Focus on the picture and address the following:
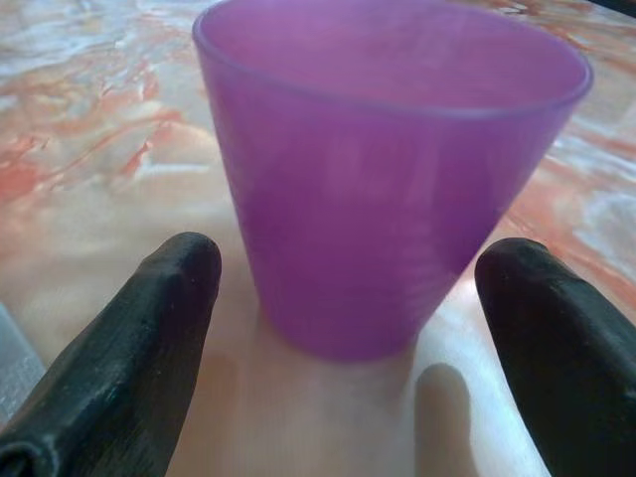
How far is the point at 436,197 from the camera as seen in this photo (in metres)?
0.07

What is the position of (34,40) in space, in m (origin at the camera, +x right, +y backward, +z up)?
(-0.203, -0.290, 0.138)

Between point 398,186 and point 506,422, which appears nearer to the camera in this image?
point 398,186

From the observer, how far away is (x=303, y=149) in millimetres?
63

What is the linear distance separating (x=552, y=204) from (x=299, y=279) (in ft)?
0.47

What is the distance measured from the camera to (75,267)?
0.13 meters

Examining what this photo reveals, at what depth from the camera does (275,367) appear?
109 millimetres

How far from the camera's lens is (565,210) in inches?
6.98

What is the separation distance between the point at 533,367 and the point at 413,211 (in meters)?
0.04

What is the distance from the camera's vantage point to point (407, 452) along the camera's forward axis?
9.5 centimetres

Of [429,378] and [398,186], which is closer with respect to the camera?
[398,186]

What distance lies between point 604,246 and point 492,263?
0.10 meters

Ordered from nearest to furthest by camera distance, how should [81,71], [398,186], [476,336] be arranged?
1. [398,186]
2. [476,336]
3. [81,71]

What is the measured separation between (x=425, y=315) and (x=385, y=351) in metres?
0.01

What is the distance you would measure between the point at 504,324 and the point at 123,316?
0.07m

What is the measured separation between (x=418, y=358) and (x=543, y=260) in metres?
0.05

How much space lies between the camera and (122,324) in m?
0.06

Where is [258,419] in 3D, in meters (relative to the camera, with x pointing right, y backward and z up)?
(-0.014, -0.098, -0.046)

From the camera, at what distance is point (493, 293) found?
0.09 meters

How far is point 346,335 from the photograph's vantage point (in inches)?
4.04

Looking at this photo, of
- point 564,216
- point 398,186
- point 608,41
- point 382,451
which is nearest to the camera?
point 398,186

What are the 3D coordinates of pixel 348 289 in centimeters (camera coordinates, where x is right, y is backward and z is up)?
(0.6, -8.7, -1.2)
